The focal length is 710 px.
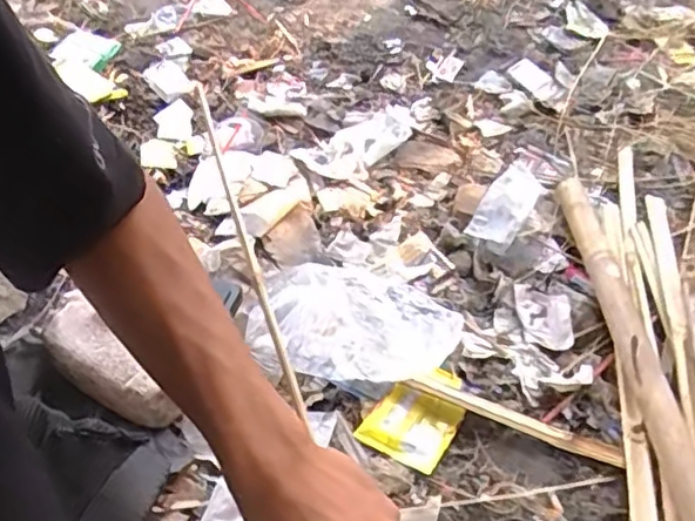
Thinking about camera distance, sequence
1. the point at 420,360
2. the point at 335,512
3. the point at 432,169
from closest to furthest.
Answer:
the point at 335,512, the point at 420,360, the point at 432,169

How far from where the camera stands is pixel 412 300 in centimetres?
100.4

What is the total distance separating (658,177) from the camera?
1.20 meters

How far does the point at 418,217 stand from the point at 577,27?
629 mm

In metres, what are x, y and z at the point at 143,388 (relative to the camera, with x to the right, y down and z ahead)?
(-0.235, 0.148, 0.806)

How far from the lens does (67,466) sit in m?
0.44

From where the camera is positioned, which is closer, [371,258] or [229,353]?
[229,353]

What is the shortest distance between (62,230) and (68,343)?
46.3 cm

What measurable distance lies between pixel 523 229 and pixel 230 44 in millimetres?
732

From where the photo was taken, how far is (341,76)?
1.37m

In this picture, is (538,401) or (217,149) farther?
(217,149)

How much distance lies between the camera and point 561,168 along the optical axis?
1211mm

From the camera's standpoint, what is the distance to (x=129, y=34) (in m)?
1.44

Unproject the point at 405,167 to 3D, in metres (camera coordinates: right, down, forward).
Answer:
(0.098, -0.158, 1.202)

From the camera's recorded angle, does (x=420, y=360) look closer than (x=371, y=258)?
Yes

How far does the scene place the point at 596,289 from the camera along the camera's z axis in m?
0.98

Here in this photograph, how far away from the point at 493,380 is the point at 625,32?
0.91 m

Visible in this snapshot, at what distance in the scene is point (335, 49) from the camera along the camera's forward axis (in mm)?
1426

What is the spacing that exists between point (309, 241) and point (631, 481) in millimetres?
541

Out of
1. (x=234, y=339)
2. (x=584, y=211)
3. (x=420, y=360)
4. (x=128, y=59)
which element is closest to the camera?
(x=234, y=339)

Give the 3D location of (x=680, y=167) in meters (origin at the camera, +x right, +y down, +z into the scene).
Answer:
(0.549, -0.154, 1.197)

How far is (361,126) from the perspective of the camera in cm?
125.2

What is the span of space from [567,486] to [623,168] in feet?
1.98
